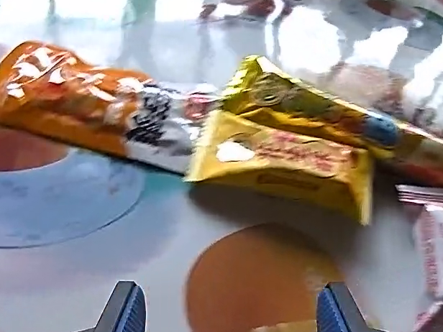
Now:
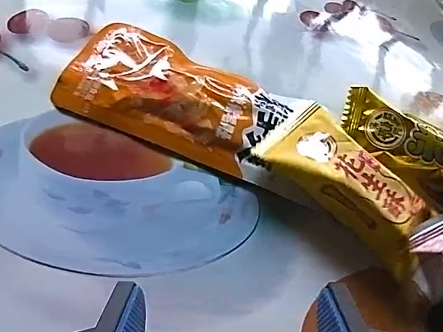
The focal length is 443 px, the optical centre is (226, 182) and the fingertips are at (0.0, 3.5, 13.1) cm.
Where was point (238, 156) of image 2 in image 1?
[125, 137]
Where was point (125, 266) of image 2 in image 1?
[27, 238]
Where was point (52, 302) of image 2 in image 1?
out of view
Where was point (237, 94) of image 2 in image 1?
[122, 85]
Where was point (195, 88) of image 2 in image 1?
[86, 85]
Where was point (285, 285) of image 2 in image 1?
[171, 242]
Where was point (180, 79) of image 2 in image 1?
[74, 79]
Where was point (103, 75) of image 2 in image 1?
[11, 85]
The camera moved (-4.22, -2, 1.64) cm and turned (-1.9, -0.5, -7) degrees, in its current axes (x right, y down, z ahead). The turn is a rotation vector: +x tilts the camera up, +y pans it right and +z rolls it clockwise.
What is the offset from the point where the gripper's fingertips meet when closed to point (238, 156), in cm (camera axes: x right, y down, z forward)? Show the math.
In image 1: (125, 137)
Lens distortion: small
Corrected for the turn = (125, 137) rotated by (1.9, 0.5, 7) degrees = (136, 110)
Disparity in x = 136 − 238 = -102 px
Pixels from centre = 136 − 226 = -90 px
Depth = (focal length × move right − pixels from centre × move ahead) / disparity = (443 × (-4.22) − (-90) × 1.64) / (-102) = (-1869.46 − (-147.6)) / (-102) = -1721.86 / (-102) = 16.9 cm
Right of the camera = (x − centre x) × depth / focal length = (238 − 226) × 16.9 / 443 = 0.5 cm
Down from the camera = (y − centre y) × depth / focal length = (156 − 182) × 16.9 / 443 = -1.0 cm
Offset = (right, down, depth) − fingertips = (0.5, -1.0, 16.9) − (0.0, 3.5, 13.1) = (0.5, -4.5, 3.8) cm
Between the fingers? no
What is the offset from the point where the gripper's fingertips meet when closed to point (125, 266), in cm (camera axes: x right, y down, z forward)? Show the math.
In image 1: (27, 238)
Lens distortion: too large to triangulate
Depth ≈ 13.8 cm
Right of the camera ≈ -3.3 cm
Down from the camera ≈ 2.7 cm
Offset = (right, down, depth) − fingertips = (-3.3, 2.7, 13.8) − (0.0, 3.5, 13.1) = (-3.3, -0.8, 0.7) cm
Between the fingers? maybe
